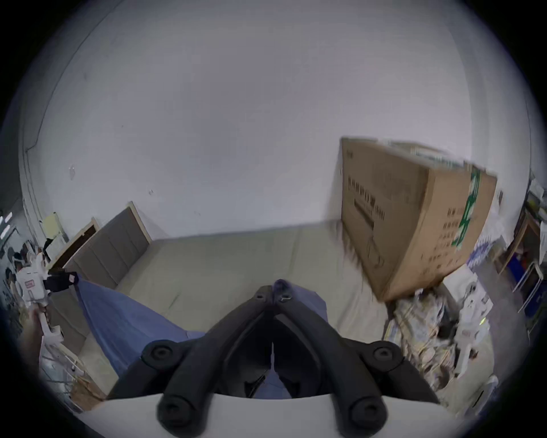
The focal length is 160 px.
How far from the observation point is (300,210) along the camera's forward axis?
0.952 m

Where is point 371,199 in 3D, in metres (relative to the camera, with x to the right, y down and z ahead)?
(0.370, -0.074, 0.537)

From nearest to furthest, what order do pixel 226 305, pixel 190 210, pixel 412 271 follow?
pixel 412 271, pixel 226 305, pixel 190 210

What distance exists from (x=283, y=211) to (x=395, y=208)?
2.119 feet

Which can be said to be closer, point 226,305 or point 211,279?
point 226,305

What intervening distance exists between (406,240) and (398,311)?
264 mm

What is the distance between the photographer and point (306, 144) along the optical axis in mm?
750

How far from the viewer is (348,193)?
789 mm

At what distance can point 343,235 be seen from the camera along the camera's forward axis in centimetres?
84.1

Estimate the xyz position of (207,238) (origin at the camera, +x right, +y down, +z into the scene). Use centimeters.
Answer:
(-44.5, 12.9, 102.7)

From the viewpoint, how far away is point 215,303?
59.2 cm

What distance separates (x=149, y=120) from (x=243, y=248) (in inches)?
39.14

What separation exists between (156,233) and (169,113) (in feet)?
3.087

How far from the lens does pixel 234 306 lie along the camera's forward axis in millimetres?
574

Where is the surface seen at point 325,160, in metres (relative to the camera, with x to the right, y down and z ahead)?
(0.274, -0.310, 0.787)

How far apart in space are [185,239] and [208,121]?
80.3 cm

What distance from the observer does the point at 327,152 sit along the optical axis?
764 millimetres

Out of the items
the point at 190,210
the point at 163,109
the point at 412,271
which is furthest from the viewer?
the point at 190,210

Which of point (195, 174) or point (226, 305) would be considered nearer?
point (226, 305)

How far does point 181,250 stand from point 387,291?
3.704 feet

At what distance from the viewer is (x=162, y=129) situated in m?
0.709

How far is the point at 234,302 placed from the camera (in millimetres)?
591

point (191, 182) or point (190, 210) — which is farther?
point (190, 210)
